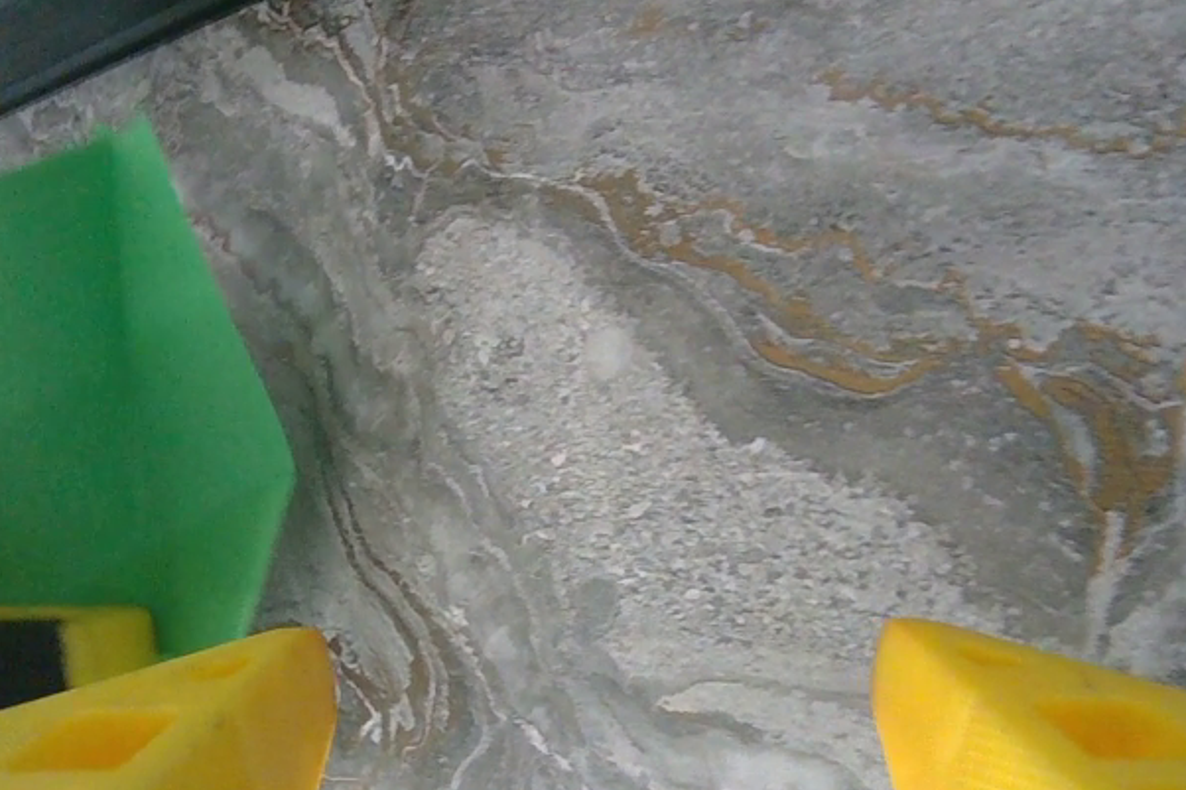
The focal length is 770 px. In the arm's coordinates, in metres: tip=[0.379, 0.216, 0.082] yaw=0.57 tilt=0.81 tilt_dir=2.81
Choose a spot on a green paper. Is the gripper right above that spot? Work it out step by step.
Green paper: at (101, 393)
Going straight down, the gripper lands at: (784, 598)
Gap right in the picture ≈ -0.151 m
Gap up in the picture ≈ 0.047 m
Picture right, in the arm's axes = (cos(yaw), sin(yaw)) = (cos(0.57), sin(0.57)) = (0.842, 0.540)
Picture up, in the arm's axes = (-sin(yaw), cos(yaw)) = (-0.540, 0.842)
Move = gap right × picture right + gap up × picture up = -0.151 × (0.842, 0.540) + 0.047 × (-0.540, 0.842) = (-0.153, -0.042) m
Goal = tip + move = (0.379, 0.216) + (-0.153, -0.042) = (0.226, 0.174) m
Distance to move = √((-0.153)² + (-0.042)²) = 0.159 m
Lined up (within 0.02 m)? 0.159 ≥ 0.02, so no
